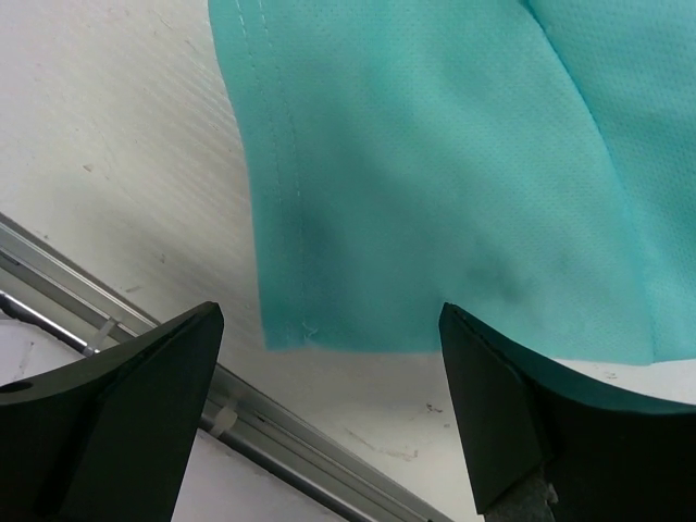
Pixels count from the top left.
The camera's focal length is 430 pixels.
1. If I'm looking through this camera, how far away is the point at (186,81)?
5.1 in
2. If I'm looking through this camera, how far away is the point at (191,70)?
5.0 in
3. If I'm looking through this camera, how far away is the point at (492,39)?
4.8 in
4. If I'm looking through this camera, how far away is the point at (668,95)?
4.9 in
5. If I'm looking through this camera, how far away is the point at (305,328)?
6.5 in
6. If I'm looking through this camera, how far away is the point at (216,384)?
7.1 in
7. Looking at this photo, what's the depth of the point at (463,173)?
5.4 in
